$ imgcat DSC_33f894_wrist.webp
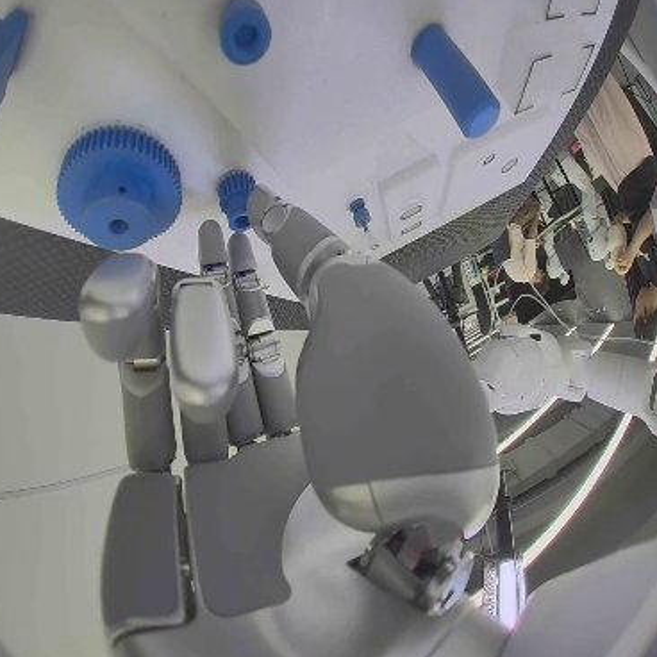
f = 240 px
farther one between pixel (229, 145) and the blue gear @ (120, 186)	pixel (229, 145)
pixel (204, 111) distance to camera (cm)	7
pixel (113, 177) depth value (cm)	6
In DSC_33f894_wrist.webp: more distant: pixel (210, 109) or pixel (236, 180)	pixel (236, 180)
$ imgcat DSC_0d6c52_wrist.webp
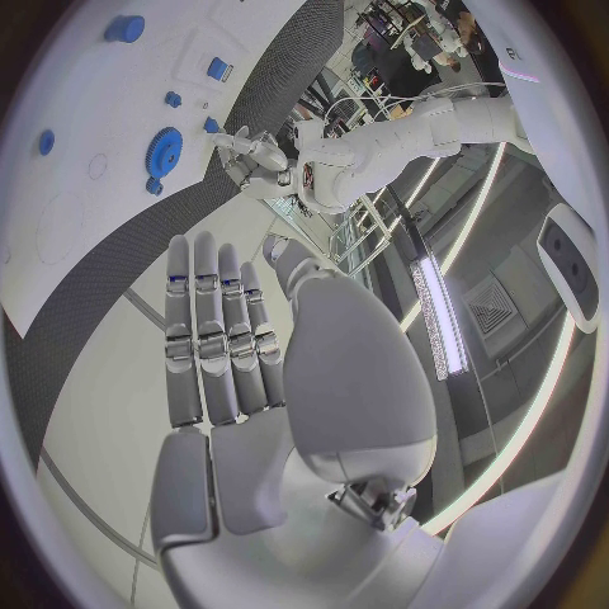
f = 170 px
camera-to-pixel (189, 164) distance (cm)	23
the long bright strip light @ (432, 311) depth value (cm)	48
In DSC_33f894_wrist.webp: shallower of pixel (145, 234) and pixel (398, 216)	pixel (145, 234)
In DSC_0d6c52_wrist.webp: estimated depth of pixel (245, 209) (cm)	124
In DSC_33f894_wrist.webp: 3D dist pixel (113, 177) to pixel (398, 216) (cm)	23
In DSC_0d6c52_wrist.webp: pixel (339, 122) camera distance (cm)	57
